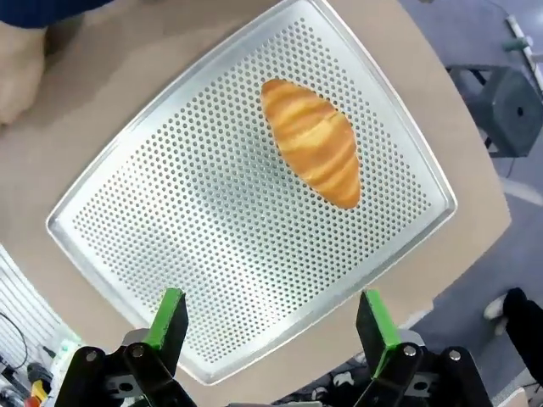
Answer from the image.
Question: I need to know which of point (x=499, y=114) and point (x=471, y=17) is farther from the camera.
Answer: Between point (x=499, y=114) and point (x=471, y=17), the more distant from the lens is point (x=471, y=17).

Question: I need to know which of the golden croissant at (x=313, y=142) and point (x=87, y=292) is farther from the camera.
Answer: Between the golden croissant at (x=313, y=142) and point (x=87, y=292), the more distant from the lens is point (x=87, y=292).

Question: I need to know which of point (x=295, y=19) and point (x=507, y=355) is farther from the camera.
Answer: Between point (x=295, y=19) and point (x=507, y=355), the more distant from the lens is point (x=507, y=355).

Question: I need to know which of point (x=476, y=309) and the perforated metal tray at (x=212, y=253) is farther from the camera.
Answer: Between point (x=476, y=309) and the perforated metal tray at (x=212, y=253), the more distant from the lens is point (x=476, y=309).

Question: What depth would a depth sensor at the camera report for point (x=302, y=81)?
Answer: The distance from the camera to point (x=302, y=81) is 11.4 inches.

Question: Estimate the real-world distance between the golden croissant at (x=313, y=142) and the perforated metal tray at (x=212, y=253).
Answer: The vector from the golden croissant at (x=313, y=142) to the perforated metal tray at (x=212, y=253) has a length of 6.5 inches.

